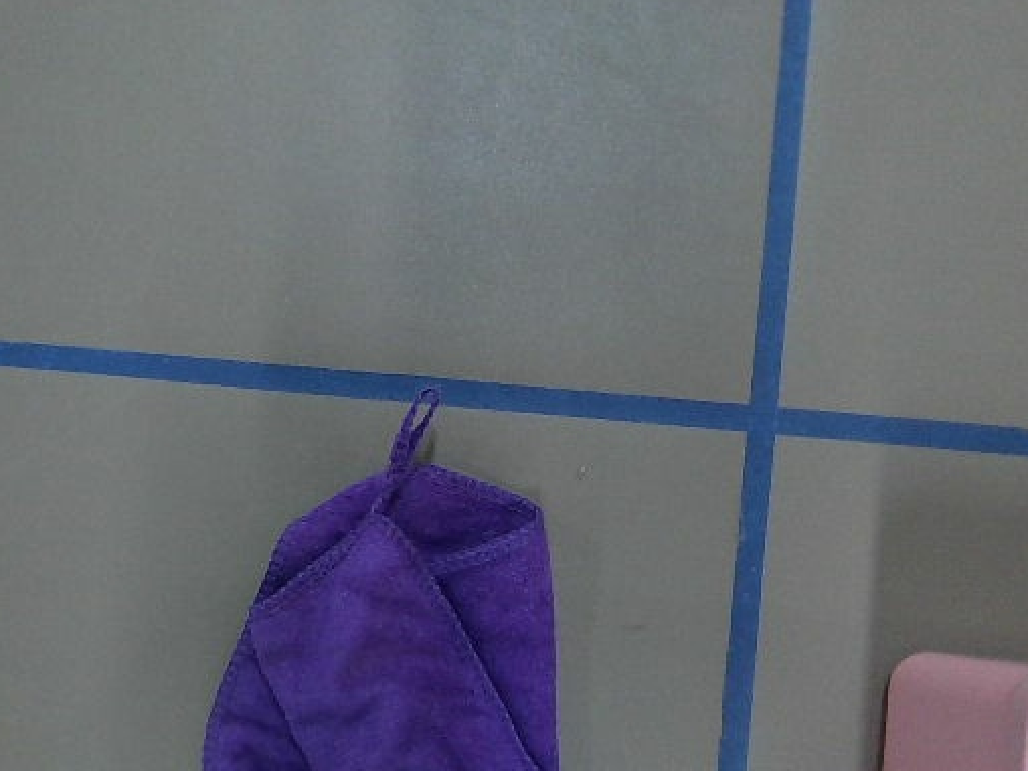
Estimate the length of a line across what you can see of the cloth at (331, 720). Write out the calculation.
True size ≈ 12.9 cm
Edge pixels: (206, 749), (555, 671)
Size in pixels = √((555 - 206)² + (749 - 671)²) = 358 px
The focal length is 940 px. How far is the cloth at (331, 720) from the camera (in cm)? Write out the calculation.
Distance = focal length · true size / size in pixels = 940 · 12.9 / 358 = 33.9 cm
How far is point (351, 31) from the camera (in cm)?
35.5
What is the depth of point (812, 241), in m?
0.34
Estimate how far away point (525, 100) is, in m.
0.35
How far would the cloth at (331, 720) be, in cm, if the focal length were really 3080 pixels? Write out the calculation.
Distance = focal length · true size / size in pixels = 3080 · 12.9 / 358 = 111.0 cm
